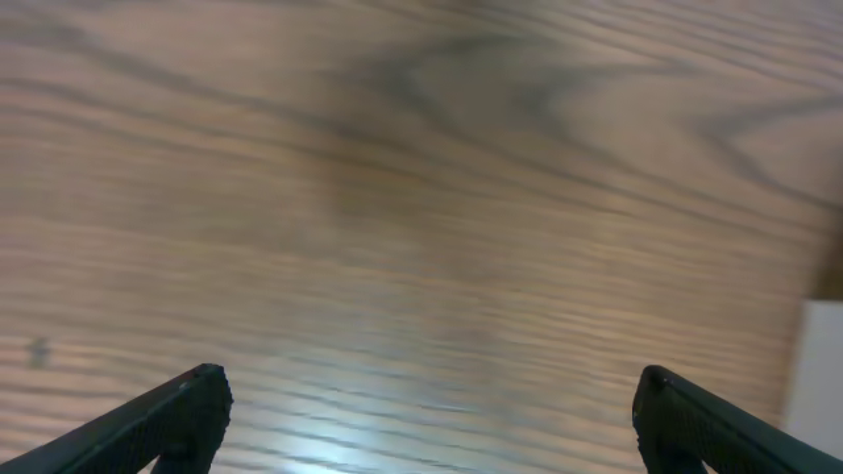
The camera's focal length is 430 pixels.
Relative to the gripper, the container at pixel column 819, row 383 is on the right.
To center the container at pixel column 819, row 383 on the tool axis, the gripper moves 23 cm right and 11 cm down.
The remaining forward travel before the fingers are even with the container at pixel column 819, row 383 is 11 cm.
